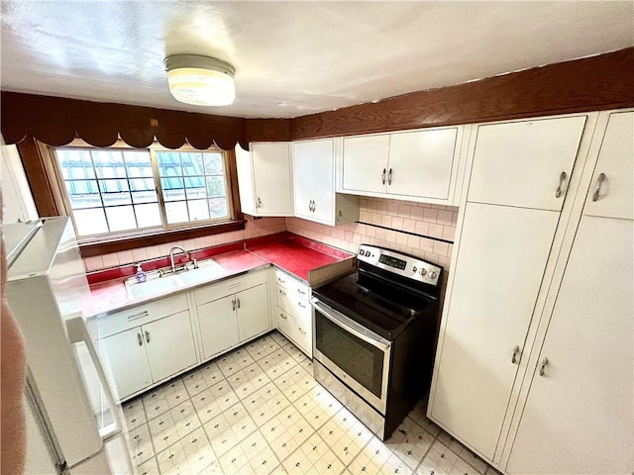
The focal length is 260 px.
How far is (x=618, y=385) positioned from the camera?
1.06 meters

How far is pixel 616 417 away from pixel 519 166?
1123 millimetres

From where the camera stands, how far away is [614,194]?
3.16ft

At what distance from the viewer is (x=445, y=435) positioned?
1.82 m

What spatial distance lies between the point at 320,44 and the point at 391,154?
0.94 meters

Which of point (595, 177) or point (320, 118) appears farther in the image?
point (320, 118)

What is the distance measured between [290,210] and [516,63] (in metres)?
1.89

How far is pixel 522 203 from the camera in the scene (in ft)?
3.87

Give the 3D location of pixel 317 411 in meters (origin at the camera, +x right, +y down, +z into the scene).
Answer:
(0.00, 1.33, 2.00)

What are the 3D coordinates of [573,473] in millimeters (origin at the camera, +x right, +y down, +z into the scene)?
(1225, 1130, 1254)

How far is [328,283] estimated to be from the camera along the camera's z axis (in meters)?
2.19

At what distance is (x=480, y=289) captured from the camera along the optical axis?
4.57ft

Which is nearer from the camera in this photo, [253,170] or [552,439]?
[552,439]

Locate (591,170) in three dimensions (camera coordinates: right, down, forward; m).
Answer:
(1.05, -0.25, 1.00)

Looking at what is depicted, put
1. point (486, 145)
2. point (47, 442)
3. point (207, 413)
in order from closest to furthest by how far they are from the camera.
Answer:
point (47, 442)
point (486, 145)
point (207, 413)

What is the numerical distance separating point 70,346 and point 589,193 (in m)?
1.75

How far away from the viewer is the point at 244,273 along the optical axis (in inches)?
95.0

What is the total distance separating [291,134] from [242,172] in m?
0.65

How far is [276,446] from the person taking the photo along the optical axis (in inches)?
68.9

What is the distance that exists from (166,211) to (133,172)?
411 mm

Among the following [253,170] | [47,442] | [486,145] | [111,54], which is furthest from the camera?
[253,170]

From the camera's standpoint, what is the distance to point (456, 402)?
5.38 ft

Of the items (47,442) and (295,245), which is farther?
(295,245)
